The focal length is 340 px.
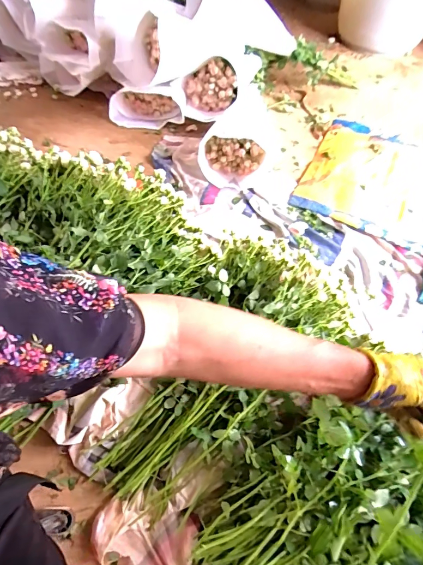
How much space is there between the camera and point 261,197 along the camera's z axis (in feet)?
3.579

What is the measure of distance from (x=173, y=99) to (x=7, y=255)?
1.211 meters

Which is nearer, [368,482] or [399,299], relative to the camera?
[368,482]

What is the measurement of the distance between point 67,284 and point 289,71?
157.8 cm

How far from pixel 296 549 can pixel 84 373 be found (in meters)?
0.507

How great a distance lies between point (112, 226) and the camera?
74.4 centimetres

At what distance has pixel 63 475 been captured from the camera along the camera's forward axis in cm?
62.2

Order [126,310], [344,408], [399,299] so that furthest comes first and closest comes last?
1. [399,299]
2. [344,408]
3. [126,310]

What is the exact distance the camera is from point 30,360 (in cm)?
18.6

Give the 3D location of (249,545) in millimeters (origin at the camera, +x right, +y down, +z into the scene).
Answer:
(62, 427, 534)

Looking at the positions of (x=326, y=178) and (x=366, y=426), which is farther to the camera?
(x=326, y=178)

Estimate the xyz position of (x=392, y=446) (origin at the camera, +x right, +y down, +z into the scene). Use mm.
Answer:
(301, 273, 562)

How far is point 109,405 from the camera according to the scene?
671 mm

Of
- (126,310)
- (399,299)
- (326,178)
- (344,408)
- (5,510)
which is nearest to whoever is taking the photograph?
(126,310)

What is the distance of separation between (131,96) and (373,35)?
131.2cm

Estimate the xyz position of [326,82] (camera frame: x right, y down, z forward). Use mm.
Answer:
(485, -840, 1508)

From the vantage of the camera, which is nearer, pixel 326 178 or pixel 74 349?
pixel 74 349

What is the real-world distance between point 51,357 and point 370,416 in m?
0.560

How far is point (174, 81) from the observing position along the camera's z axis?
1179 mm

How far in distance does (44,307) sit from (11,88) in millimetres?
1539

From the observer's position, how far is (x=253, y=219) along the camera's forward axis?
3.427 ft

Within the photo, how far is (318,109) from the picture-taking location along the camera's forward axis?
1.423 metres

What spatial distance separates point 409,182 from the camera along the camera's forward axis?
3.865 feet
